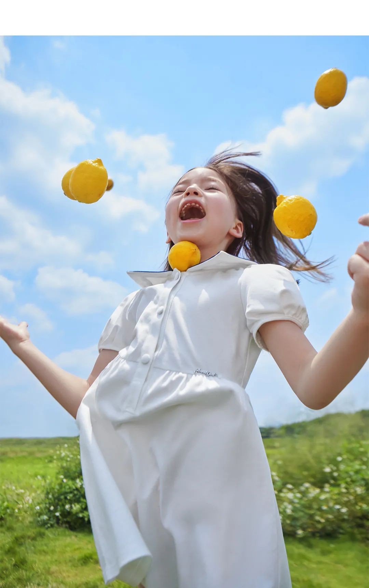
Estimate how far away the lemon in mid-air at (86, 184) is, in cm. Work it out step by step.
Endpoints: (88, 160), (88, 204)
Real size ≈ 11.0 cm
Apparent size = 204 - 160 = 44 px
Focal length ≈ 510 px
Distance from the camera = focal length × real size / apparent size = 510 × 11.0 / 44 = 127.5 cm
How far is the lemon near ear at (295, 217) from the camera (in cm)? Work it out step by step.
Endpoints: (295, 195), (295, 239)
Real size ≈ 9.7 cm
Apparent size = 239 - 195 = 44 px
Distance from the camera = focal length × real size / apparent size = 510 × 9.7 / 44 = 112.4 cm
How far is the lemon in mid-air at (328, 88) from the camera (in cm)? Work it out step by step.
Endpoints: (330, 69), (330, 107)
Real size ≈ 9.4 cm
Apparent size = 107 - 69 = 38 px
Distance from the camera = focal length × real size / apparent size = 510 × 9.4 / 38 = 126.2 cm
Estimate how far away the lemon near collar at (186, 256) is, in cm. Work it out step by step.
Endpoints: (167, 256), (200, 256)
Real size ≈ 8.0 cm
Apparent size = 200 - 167 = 33 px
Distance from the camera = focal length × real size / apparent size = 510 × 8.0 / 33 = 123.6 cm
